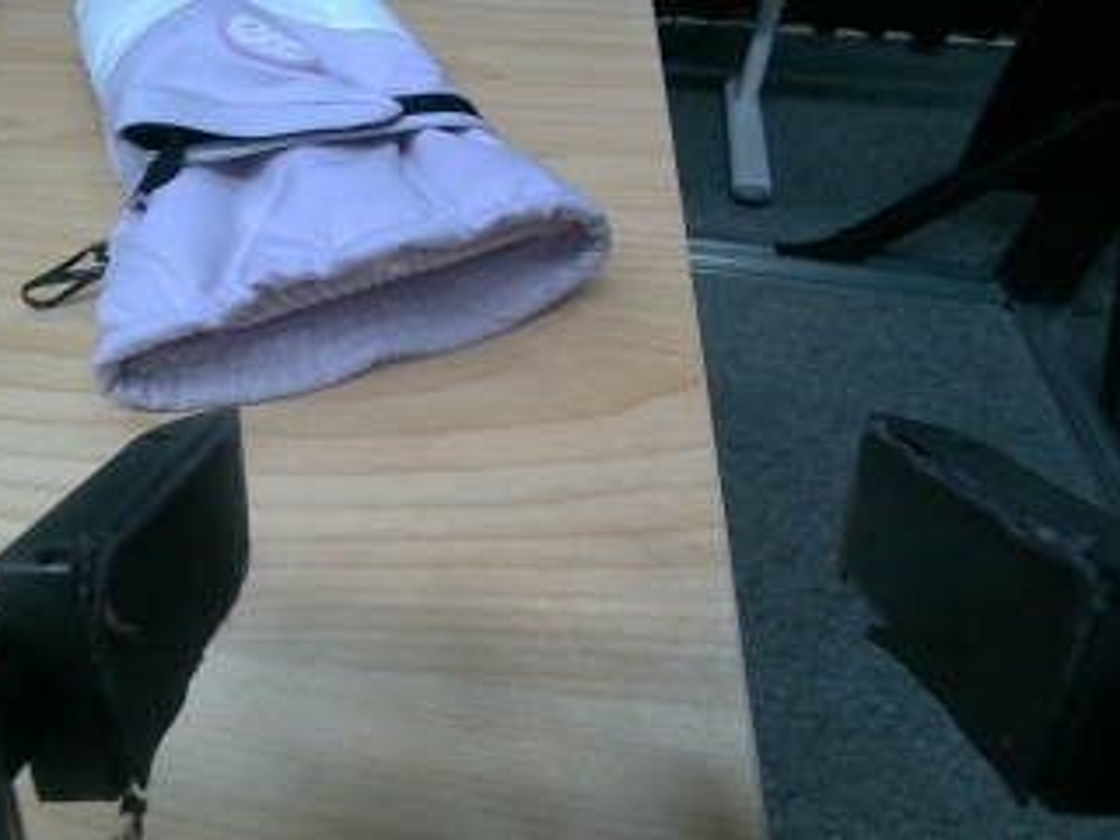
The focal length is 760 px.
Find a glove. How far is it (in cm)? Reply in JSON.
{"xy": [341, 236], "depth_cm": 15.9}
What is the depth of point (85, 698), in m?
0.064
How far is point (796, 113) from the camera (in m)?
1.687
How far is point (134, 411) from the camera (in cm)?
16.8
